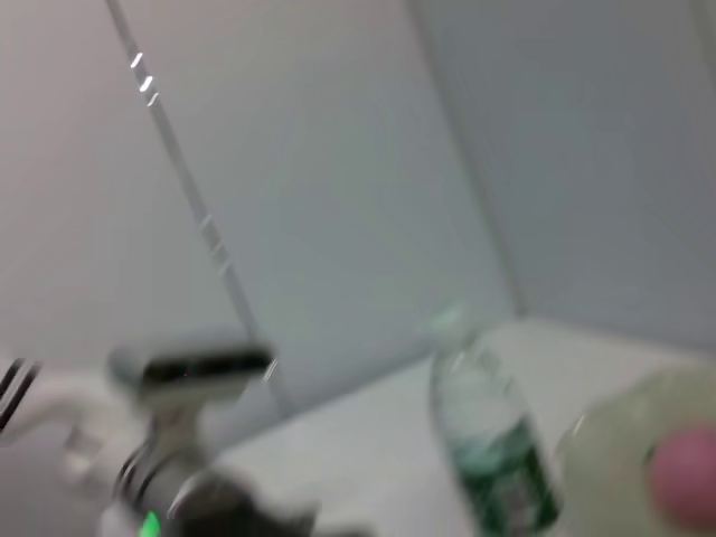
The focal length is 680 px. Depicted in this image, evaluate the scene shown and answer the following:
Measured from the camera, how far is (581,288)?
2.600 feet

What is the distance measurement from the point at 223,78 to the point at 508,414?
1.925 ft

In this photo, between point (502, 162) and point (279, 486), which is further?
point (502, 162)

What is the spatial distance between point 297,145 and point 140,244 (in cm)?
22.7

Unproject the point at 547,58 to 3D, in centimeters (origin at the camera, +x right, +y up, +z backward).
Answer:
(18.2, 21.2, -68.4)

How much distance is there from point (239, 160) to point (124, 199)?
145 mm

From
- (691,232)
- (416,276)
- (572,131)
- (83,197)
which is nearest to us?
(691,232)

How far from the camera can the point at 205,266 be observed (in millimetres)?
845

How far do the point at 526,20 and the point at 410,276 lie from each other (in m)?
0.352

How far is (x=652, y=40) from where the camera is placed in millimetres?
562

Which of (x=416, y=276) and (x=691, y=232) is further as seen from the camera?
(x=416, y=276)

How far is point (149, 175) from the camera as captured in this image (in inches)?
32.33

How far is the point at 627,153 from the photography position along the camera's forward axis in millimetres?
639

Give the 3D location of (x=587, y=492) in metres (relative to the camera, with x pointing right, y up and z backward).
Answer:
(0.139, -0.139, -0.426)

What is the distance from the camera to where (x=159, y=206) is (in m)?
0.827

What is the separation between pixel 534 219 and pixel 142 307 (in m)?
0.488

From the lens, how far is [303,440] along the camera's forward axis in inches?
30.40

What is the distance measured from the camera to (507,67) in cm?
74.7

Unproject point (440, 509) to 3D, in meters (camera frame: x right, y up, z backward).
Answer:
(0.059, -0.189, -0.538)

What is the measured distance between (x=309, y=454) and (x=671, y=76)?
19.76 inches

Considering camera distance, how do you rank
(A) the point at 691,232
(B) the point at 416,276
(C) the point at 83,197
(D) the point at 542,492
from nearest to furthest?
(D) the point at 542,492
(A) the point at 691,232
(C) the point at 83,197
(B) the point at 416,276

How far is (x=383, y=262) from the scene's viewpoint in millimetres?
893

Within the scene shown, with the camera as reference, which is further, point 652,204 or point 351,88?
point 351,88
